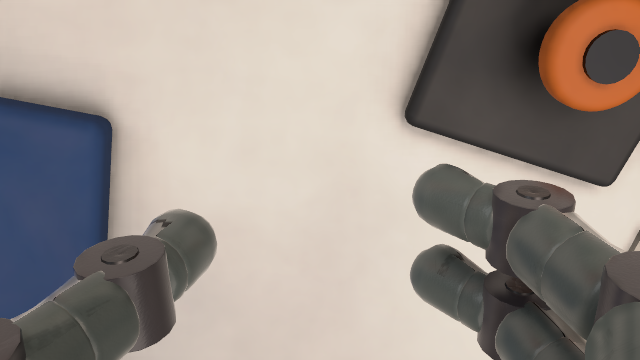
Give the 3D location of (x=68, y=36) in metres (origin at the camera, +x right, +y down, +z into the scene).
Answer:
(-0.101, -0.058, 0.196)

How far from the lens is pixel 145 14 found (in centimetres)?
19.3

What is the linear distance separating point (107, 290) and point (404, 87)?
0.487 feet

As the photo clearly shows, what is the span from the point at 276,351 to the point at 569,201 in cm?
19.6

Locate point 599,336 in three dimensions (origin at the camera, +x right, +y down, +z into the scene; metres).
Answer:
(0.038, 0.021, 0.067)

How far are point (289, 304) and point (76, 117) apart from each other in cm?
13.1

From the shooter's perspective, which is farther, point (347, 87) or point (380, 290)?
point (380, 290)

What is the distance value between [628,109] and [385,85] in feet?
0.327

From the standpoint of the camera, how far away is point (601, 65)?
16.5 centimetres

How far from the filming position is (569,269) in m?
0.081

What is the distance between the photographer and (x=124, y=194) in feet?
0.729

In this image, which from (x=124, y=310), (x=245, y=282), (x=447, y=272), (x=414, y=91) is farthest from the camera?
(x=245, y=282)

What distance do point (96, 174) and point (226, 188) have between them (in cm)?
5.4

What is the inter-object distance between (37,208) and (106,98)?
0.055 metres

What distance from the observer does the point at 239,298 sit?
9.63 inches

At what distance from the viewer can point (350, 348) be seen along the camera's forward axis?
0.845ft

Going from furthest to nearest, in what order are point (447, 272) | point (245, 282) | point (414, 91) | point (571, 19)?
1. point (245, 282)
2. point (414, 91)
3. point (571, 19)
4. point (447, 272)

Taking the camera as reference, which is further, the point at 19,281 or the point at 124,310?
the point at 19,281

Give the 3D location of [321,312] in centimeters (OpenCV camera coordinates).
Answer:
(0.1, 6.8, 24.9)

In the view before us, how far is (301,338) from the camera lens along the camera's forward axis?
0.835ft

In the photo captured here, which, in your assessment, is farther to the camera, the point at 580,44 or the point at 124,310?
the point at 580,44

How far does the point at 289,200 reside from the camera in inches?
8.84

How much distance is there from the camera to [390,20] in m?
0.195
